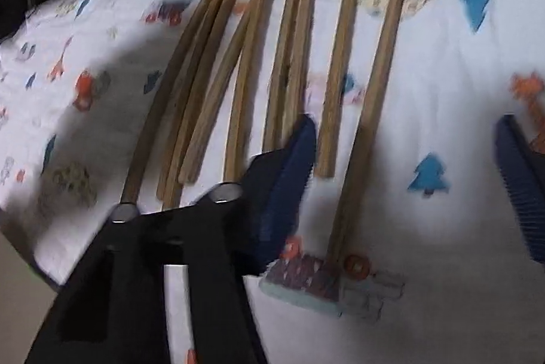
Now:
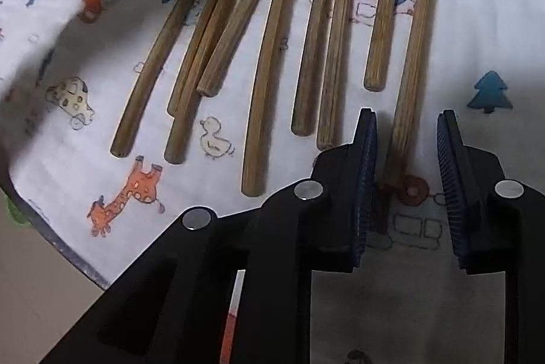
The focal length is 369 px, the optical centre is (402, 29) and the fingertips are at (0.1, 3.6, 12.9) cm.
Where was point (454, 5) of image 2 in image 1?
[397, 89]
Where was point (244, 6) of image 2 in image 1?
[212, 99]
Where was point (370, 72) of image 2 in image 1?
[319, 163]
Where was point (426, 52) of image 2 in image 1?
[373, 138]
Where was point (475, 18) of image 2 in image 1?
[416, 102]
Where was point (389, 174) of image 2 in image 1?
[338, 253]
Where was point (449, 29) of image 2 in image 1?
[391, 115]
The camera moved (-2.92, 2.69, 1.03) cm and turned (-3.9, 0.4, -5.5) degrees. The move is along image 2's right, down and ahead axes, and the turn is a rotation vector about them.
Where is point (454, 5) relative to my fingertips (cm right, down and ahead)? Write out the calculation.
In image 1: (397, 89)
Lens distortion: small
Corrected for the turn = (397, 89) rotated by (3.9, -0.4, 5.5) degrees = (390, 63)
Disparity in x = 390 − 454 = -64 px
Pixels from centre = 390 − 402 = -12 px
Depth = (focal length × move right − pixels from centre × move ahead) / disparity = (369 × (-2.92) − (-12) × 1.03) / (-64) = (-1077.48 − (-12.36)) / (-64) = -1065.12 / (-64) = 16.6 cm
Right of the camera = (x − centre x) × depth / focal length = (454 − 402) × 16.6 / 369 = 2.3 cm
Down from the camera = (y − centre y) × depth / focal length = (5 − 29) × 16.6 / 369 = -1.1 cm
Offset = (right, down, depth) − fingertips = (2.3, -1.1, 16.6) − (0.1, 3.6, 12.9) = (2.2, -4.7, 3.7) cm
Between the fingers? no
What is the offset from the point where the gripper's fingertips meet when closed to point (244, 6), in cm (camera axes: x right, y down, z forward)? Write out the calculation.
In image 1: (212, 99)
Lens distortion: too large to triangulate
Estimated depth ≈ 16.8 cm
Right of the camera ≈ -7.7 cm
Down from the camera ≈ -1.1 cm
Offset = (right, down, depth) − fingertips = (-7.7, -1.1, 16.8) − (0.1, 3.6, 12.9) = (-7.8, -4.7, 3.9) cm
Between the fingers? no
